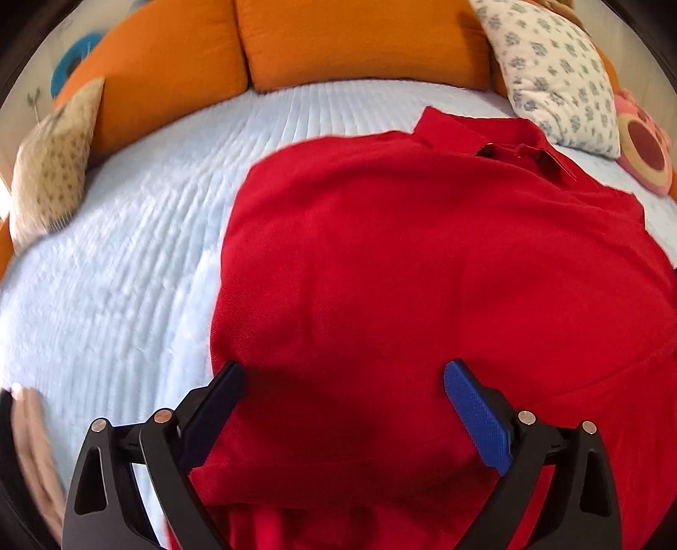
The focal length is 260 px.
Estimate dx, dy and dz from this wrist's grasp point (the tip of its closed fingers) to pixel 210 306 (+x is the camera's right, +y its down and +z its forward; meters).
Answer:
(-0.087, -0.025, 0.027)

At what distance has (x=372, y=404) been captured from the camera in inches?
4.01

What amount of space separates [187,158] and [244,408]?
1.207ft

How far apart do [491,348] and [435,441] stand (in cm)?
5.0

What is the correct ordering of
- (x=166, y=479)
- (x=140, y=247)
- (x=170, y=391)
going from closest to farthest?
1. (x=166, y=479)
2. (x=170, y=391)
3. (x=140, y=247)

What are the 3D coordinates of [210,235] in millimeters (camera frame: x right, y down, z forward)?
(-110, -48, 196)

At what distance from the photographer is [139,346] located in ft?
0.468

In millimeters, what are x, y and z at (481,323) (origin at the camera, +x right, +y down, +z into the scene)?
(67, 15, 111)

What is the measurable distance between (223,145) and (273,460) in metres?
0.378

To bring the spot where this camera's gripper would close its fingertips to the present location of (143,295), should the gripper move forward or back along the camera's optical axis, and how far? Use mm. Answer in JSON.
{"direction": "forward", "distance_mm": 36}

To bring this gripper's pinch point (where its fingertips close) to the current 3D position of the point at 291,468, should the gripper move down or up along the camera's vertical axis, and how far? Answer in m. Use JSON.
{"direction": "down", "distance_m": 0.041}

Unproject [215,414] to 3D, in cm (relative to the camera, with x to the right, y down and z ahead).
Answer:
(-4.6, 4.5, 7.9)

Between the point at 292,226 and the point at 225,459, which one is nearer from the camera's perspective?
the point at 225,459

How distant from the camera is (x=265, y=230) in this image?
0.130 metres

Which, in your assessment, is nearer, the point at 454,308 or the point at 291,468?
the point at 291,468

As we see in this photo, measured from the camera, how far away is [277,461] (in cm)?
9.3

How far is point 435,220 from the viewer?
0.130m

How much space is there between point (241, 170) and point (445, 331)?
258 millimetres

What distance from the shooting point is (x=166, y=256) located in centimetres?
18.7

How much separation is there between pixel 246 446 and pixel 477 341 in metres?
0.115

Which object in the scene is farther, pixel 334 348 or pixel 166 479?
pixel 334 348

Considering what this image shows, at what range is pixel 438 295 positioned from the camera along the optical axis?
115 millimetres

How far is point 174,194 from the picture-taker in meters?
0.241

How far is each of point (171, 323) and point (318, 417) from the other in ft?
0.408

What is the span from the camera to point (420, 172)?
0.133 m

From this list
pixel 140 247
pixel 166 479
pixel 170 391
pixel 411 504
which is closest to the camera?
pixel 166 479

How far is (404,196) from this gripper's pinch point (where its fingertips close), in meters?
0.093
